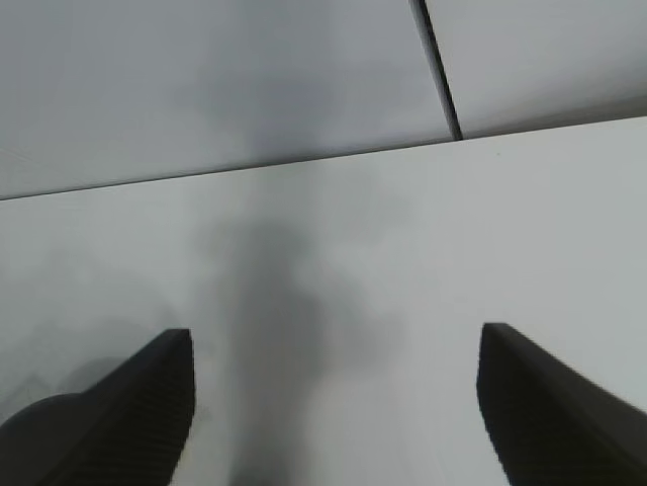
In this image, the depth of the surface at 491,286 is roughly 15.5in.
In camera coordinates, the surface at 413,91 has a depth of 15.1in.
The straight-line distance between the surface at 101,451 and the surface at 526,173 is 15.6in.
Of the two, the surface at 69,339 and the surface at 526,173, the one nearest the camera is the surface at 526,173.
